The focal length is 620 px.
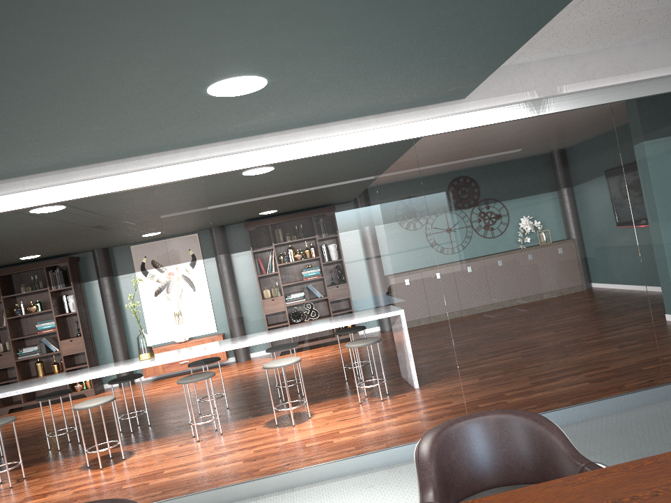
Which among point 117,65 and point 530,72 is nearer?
point 117,65

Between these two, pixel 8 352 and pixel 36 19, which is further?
pixel 8 352

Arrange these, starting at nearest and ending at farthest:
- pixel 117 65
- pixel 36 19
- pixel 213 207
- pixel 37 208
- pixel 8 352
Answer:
pixel 36 19, pixel 117 65, pixel 213 207, pixel 37 208, pixel 8 352

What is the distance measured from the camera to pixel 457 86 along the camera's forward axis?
3.26m

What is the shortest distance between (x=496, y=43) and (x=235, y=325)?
206 centimetres

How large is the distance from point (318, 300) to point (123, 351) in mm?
6239

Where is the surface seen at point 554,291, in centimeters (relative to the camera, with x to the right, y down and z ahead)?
(134, 25, 376)

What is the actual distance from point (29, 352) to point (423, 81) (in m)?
7.70

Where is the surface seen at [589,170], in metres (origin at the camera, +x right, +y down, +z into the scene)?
(1.57, -0.50, 3.80)

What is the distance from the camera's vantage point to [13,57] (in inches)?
71.9

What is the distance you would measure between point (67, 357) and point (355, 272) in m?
6.61

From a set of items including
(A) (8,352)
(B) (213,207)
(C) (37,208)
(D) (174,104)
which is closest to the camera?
(D) (174,104)

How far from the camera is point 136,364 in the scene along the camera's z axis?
527cm

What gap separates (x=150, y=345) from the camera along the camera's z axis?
5.50 metres

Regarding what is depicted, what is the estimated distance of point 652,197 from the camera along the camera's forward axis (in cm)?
383

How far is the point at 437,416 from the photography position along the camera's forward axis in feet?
12.1

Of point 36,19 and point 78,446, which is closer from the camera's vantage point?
point 36,19

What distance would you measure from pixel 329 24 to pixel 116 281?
7966mm

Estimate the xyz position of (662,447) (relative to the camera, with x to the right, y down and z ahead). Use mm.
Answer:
(1661, 997, 3110)

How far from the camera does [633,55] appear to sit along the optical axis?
3.75 metres

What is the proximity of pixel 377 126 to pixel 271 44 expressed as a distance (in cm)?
155

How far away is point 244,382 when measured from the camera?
3588 mm

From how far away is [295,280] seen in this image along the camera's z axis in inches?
143
